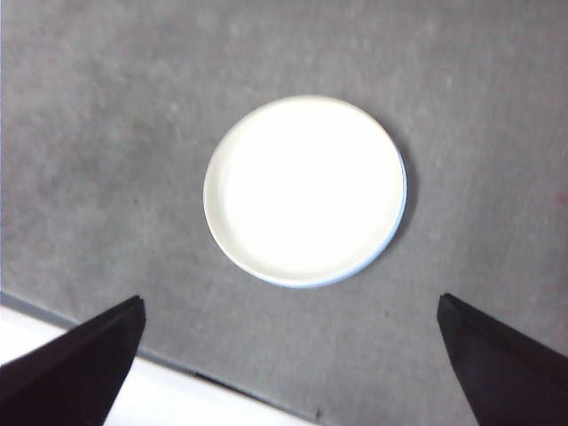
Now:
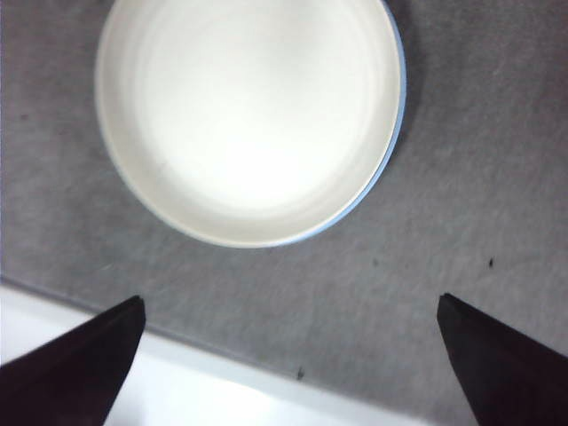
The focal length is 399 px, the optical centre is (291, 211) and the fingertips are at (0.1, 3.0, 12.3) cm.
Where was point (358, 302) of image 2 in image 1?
[372, 346]
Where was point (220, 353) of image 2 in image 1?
[249, 395]
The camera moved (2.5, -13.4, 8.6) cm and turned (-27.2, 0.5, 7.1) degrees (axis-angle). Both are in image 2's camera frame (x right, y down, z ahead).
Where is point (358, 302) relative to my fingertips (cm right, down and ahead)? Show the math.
In image 1: (372, 346)
Lens distortion: small
Without the rotation = (372, 346) rotated by (27.2, -0.5, -7.1) degrees = (369, 141)
Parallax in y = 141 - 302 = -161 px
Pixels from centre = 141 - 211 = -70 px
Depth = (focal length * move down - pixels from centre * move ahead) / parallax = (399 * (-13.4) - (-70) * 8.6) / (-161) = (-5346.6 - (-602)) / (-161) = -4744.6 / (-161) = 29.5 cm
Right of the camera = (x - centre x) * depth / focal length = (358 - 291) * 29.5 / 399 = 5.0 cm
Down from the camera = (y - centre y) * depth / focal length = (302 - 211) * 29.5 / 399 = 6.7 cm
Offset = (right, down, depth) - fingertips = (5.0, 6.7, 29.5) - (0.1, 3.0, 12.3) = (4.9, 3.7, 17.2) cm
If I closed now, would that point be between the fingertips? no
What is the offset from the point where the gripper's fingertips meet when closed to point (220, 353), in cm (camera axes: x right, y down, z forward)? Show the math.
In image 1: (249, 395)
Lens distortion: small
Without the rotation = (249, 395) rotated by (27.2, -0.5, -7.1) degrees = (259, 198)
Parallax in y = 198 - 353 = -155 px
Pixels from centre = 198 - 211 = -13 px
Depth = (focal length * move down - pixels from centre * move ahead) / parallax = (399 * (-13.4) - (-13) * 8.6) / (-155) = (-5346.6 - (-111.8)) / (-155) = -5234.8 / (-155) = 33.8 cm
Right of the camera = (x - centre x) * depth / focal length = (220 - 291) * 33.8 / 399 = -6.0 cm
Down from the camera = (y - centre y) * depth / focal length = (353 - 211) * 33.8 / 399 = 12.0 cm
Offset = (right, down, depth) - fingertips = (-6.0, 12.0, 33.8) - (0.1, 3.0, 12.3) = (-6.1, 9.0, 21.5) cm
If I closed now, would that point be between the fingertips? no
